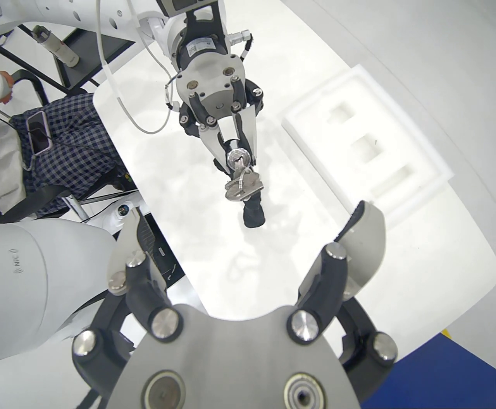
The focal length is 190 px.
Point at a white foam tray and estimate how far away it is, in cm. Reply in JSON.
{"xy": [367, 149], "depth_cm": 37.4}
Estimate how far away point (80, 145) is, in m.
0.57
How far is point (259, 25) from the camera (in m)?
0.47
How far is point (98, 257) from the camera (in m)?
0.38
